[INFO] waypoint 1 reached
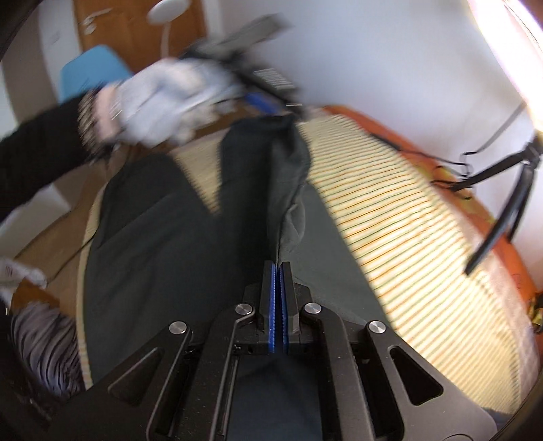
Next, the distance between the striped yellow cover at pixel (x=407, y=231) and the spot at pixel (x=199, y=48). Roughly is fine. approximately 27 cm
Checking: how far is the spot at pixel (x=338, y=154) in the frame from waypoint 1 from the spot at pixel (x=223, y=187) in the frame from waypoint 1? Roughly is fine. approximately 17 cm
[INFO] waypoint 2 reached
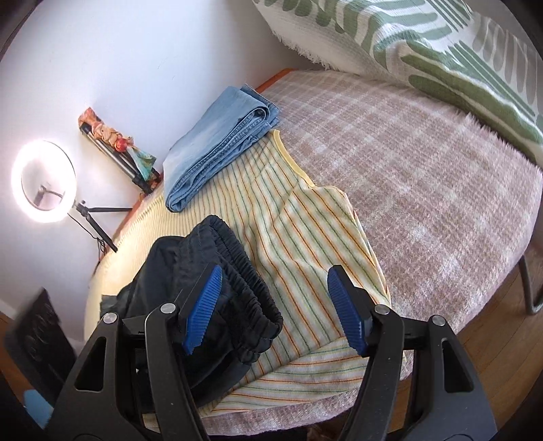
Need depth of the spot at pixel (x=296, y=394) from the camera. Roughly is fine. approximately 12 cm
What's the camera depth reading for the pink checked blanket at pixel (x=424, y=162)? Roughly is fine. approximately 16 cm
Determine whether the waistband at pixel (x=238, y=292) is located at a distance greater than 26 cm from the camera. no
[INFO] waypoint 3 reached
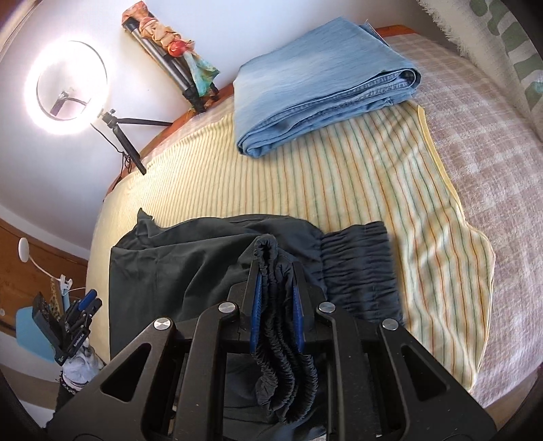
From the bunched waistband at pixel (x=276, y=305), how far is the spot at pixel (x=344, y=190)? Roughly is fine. approximately 12 cm
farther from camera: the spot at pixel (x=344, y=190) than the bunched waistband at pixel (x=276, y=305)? yes
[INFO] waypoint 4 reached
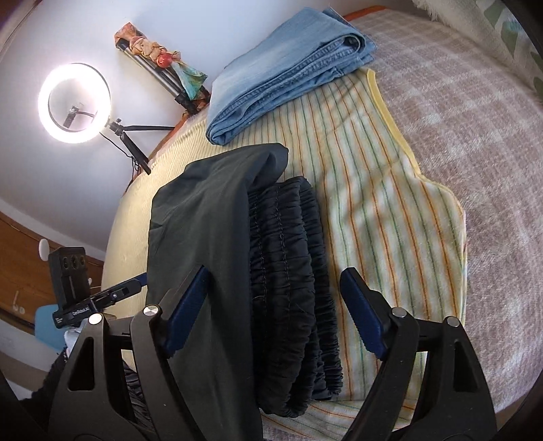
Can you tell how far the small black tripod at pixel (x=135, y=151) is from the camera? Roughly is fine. approximately 48 cm
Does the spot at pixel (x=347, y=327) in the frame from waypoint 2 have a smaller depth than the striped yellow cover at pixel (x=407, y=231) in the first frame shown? yes
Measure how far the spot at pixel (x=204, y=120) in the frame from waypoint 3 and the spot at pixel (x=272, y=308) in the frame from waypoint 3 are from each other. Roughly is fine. approximately 40 cm
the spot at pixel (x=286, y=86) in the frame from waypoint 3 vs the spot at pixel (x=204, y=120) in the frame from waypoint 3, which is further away the spot at pixel (x=204, y=120) in the frame from waypoint 3
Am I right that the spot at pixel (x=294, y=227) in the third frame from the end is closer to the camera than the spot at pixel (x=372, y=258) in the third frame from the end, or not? no
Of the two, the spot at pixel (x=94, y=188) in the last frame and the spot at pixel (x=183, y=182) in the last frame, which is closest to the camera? the spot at pixel (x=183, y=182) in the last frame
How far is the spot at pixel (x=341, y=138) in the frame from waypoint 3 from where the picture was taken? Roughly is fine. approximately 20 cm
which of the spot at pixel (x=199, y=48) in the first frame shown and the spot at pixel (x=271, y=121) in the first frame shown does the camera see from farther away the spot at pixel (x=271, y=121) in the first frame shown
